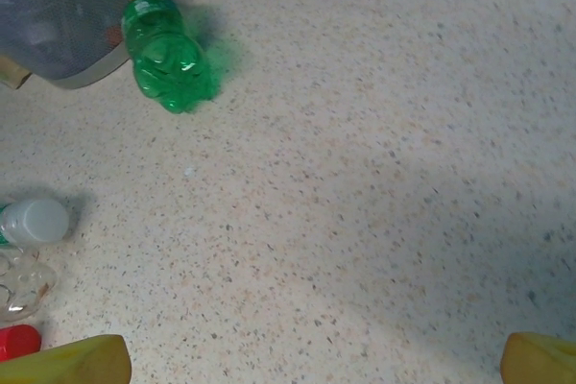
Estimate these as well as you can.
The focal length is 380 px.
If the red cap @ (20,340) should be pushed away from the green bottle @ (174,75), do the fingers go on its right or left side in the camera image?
Right
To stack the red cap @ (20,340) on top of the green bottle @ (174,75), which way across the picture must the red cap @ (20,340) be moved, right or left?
Right
